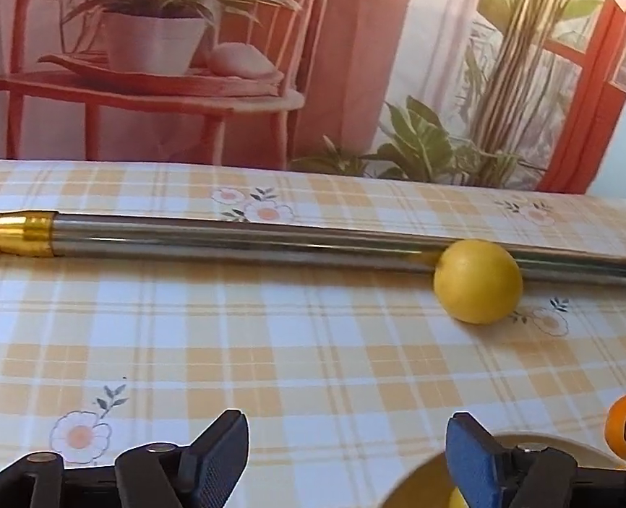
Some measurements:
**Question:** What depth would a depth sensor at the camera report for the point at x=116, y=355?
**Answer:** The point at x=116, y=355 sits about 0.282m away.

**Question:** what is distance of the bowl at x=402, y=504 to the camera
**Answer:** 0.212m from the camera.

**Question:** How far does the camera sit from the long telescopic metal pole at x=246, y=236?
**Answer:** Looks like 0.348m.

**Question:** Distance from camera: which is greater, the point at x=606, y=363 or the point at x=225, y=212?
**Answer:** I'd go with the point at x=225, y=212.

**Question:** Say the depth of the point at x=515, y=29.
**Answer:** Somewhere near 0.673m.

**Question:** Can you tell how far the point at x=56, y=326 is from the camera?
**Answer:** 0.289m, roughly.

